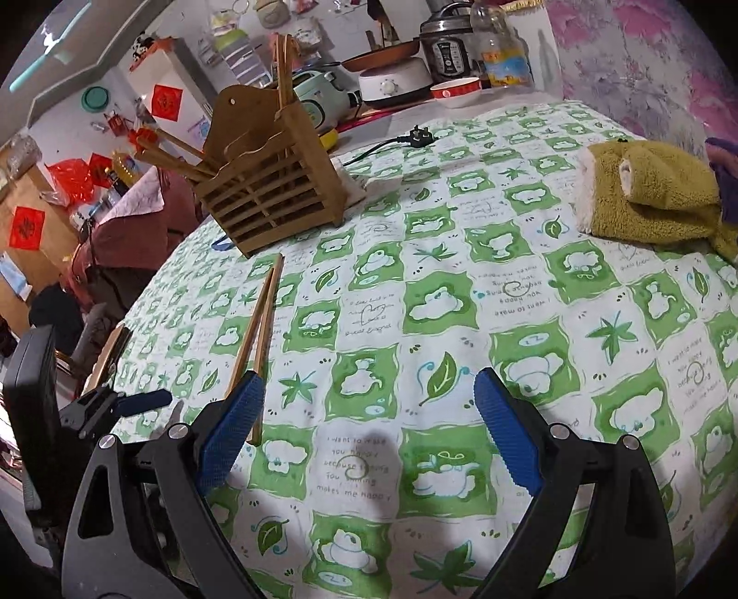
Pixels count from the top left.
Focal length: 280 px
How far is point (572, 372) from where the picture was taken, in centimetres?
10.4cm.
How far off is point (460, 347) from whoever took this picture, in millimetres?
It's roughly 138mm from the lens.
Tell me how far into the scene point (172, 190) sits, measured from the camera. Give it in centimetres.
Depth: 152.4cm.
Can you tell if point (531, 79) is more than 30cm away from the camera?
Yes
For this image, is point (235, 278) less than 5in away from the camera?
No
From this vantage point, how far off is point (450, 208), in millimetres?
The depth is 226mm.
